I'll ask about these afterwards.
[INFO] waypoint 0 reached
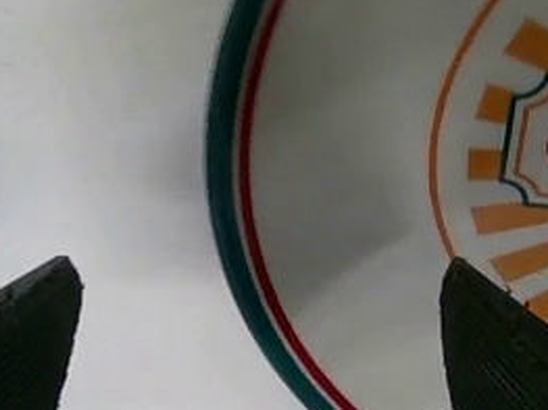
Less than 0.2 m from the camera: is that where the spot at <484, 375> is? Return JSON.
{"answer": true}
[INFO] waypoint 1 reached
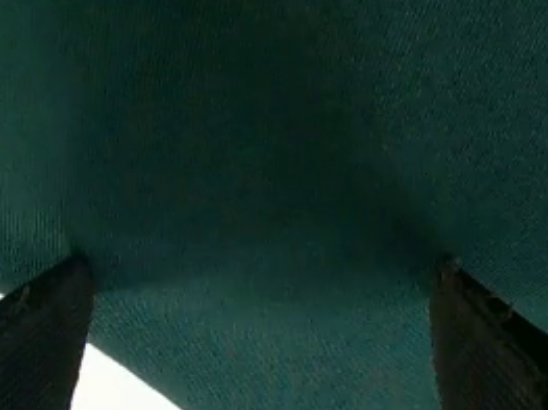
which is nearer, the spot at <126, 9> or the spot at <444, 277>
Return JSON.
{"answer": "spot at <126, 9>"}
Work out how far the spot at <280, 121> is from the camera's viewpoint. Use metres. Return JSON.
{"answer_m": 0.124}
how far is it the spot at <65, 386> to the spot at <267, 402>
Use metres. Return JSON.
{"answer_m": 0.054}
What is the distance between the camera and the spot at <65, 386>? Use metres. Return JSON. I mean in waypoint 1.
{"answer_m": 0.136}
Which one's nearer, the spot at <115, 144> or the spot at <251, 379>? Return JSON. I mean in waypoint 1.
{"answer": "spot at <115, 144>"}
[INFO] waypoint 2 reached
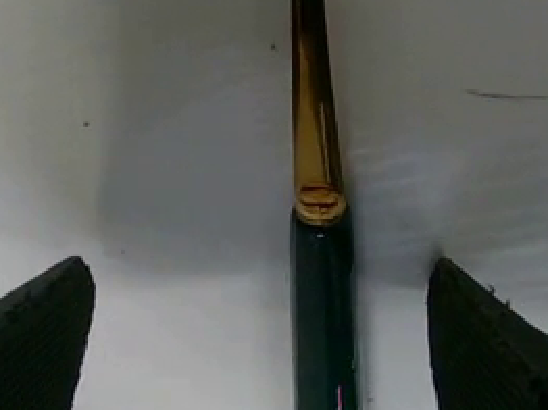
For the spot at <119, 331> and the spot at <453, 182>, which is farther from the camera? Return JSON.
{"answer": "spot at <119, 331>"}
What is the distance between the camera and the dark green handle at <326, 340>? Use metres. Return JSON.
{"answer_m": 0.156}
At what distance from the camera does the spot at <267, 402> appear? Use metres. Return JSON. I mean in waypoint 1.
{"answer_m": 0.177}
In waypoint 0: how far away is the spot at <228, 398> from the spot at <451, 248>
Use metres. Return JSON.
{"answer_m": 0.078}
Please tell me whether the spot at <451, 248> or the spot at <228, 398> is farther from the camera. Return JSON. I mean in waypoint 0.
{"answer": "spot at <228, 398>"}
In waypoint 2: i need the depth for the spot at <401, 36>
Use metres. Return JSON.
{"answer_m": 0.114}
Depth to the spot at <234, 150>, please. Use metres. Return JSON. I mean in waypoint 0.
{"answer_m": 0.164}
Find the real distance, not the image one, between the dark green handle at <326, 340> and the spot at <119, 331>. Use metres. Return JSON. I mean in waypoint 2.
{"answer_m": 0.049}
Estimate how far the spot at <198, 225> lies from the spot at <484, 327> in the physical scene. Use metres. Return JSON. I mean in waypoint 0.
{"answer_m": 0.080}
